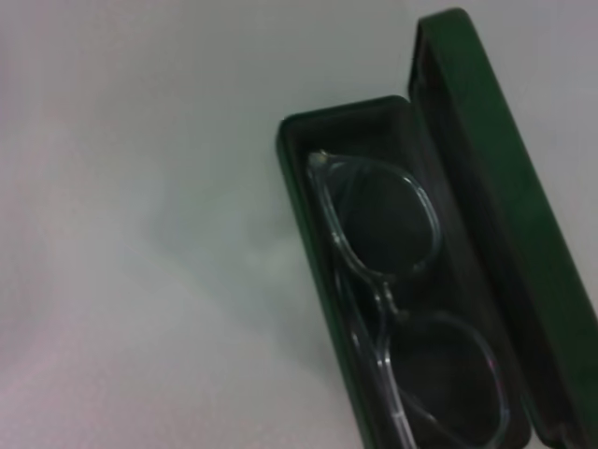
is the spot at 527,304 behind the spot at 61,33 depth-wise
No
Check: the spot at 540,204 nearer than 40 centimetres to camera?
Yes
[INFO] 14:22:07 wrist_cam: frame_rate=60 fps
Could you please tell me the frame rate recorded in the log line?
The recorded frame rate is 60 fps.
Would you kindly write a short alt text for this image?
Slightly blurry view of transparent-framed eyeglasses inside an open green case on a light surface.
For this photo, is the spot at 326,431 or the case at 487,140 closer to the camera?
The nearer one is the case at 487,140.
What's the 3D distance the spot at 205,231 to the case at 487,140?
I get 13 centimetres.
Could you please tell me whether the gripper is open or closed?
I'm afraid no gripper is visible in this photo, so I can't tell whether it is open or closed.
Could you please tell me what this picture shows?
The picture shows a pair of clear-framed glasses resting in an open green case with a dark interior, on a pale surface.
